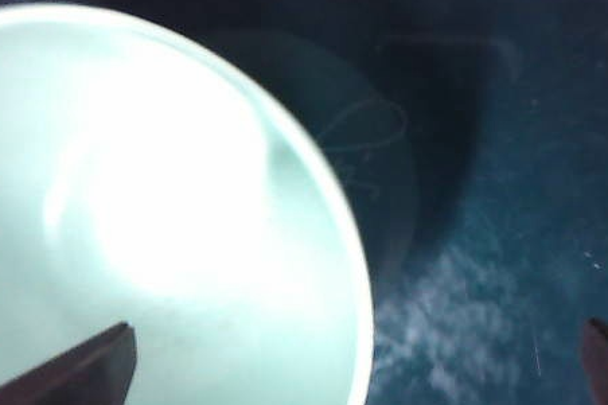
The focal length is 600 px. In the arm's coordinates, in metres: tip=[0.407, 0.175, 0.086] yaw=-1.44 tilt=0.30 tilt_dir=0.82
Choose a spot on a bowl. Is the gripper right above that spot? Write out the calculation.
Bowl: at (120, 238)
Where the gripper would land: (362, 340)
Offset right in the image: about -0.080 m
Offset up in the image: about 0.008 m
Image right, in the arm's axes = (cos(yaw), sin(yaw)) = (cos(-1.44), sin(-1.44)) = (0.130, -0.991)
Image up, in the arm's axes = (-sin(yaw), cos(yaw)) = (0.991, 0.130)
Move = offset right * image right + offset up * image up = -0.080 * (0.130, -0.991) + 0.008 * (0.991, 0.130) = (-0.002, 0.080) m
Target = tip + move = (0.407, 0.175) + (-0.002, 0.080) = (0.405, 0.255) m
Distance to move = sqrt((-0.002)^2 + 0.080^2) = 0.080 m
Lined up (within 0.02 m)? 0.080 >= 0.02, so no
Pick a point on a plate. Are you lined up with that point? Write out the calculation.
Plate: at (240, 318)
Where the gripper would land: (362, 340)
Offset right in the image: about -0.043 m
Offset up in the image: about -0.013 m (measured parallel to the ground, though from here the point appears above the landing spot)
Image right, in the arm's axes = (cos(yaw), sin(yaw)) = (cos(-1.44), sin(-1.44)) = (0.130, -0.991)
Image up, in the arm's axes = (-sin(yaw), cos(yaw)) = (0.991, 0.130)
Move = offset right * image right + offset up * image up = -0.043 * (0.130, -0.991) + (-0.013) * (0.991, 0.130) = (-0.018, 0.041) m
Target = tip + move = (0.407, 0.175) + (-0.018, 0.041) = (0.389, 0.216) m
Distance to move = sqrt((-0.018)^2 + 0.041^2) = 0.045 m
Lined up (within 0.02 m)? 0.045 >= 0.02, so no
